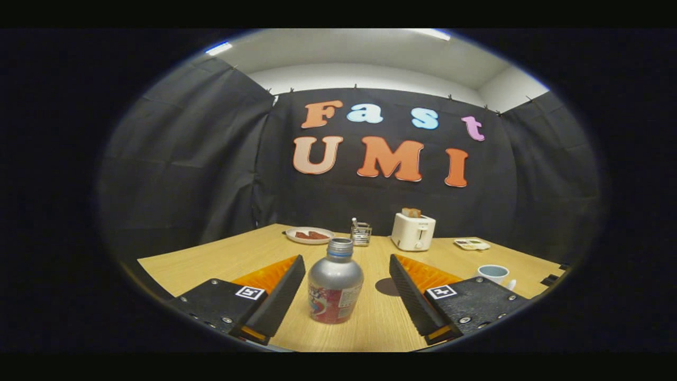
Q: What is the distance between the dark round coaster at pixel [387, 287] and the silver bottle at pixel [336, 286], measured point to point, in m?
A: roughly 0.238 m
Q: What depth would a depth sensor at the camera report for the small tray at pixel [472, 244], in m?
A: roughly 0.662 m
Q: How far into the scene is the small metal rack at pixel [362, 233], counting from the camera, in m?
A: roughly 0.736 m
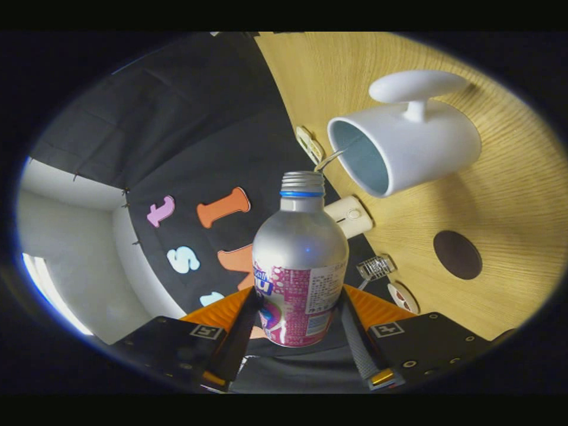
Q: What is the distance between the round disc at pixel [403, 297] and the point at [390, 152], measured point to point, in m?
A: roughly 0.536 m
Q: What depth would a depth sensor at the camera report for the cup at pixel [410, 145], in m?
A: roughly 0.082 m
Q: How far into the scene is the bottle at pixel [299, 260], counting from the camera, in m?
A: roughly 0.099 m
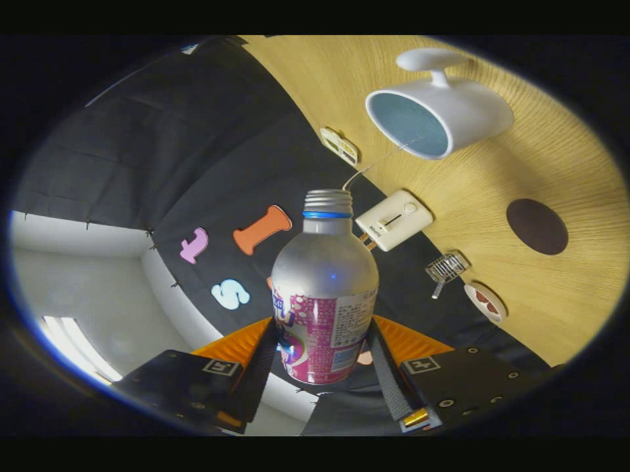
Q: What is the distance between the silver bottle at pixel [324, 288] and the white cup at pixel [441, 111], measured point to point, in m?
A: roughly 0.119 m
Q: What depth would a depth sensor at the camera report for the silver bottle at pixel [324, 288], in m?
A: roughly 0.099 m
Q: How far into the scene is the white cup at pixel [441, 111], counting from the camera, in m?
A: roughly 0.076 m
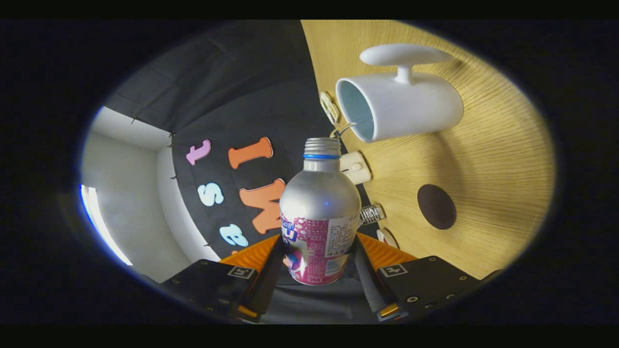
Q: What is the distance between the point at [342, 58] and the dark coaster at pixel [436, 206], measured point to point, in m?
A: roughly 0.361 m
Q: What depth would a depth sensor at the camera report for the point at [342, 58], in m?
A: roughly 0.251 m
Q: How far into the scene is the point at [232, 235], counting from the camera, in m?
A: roughly 0.977 m
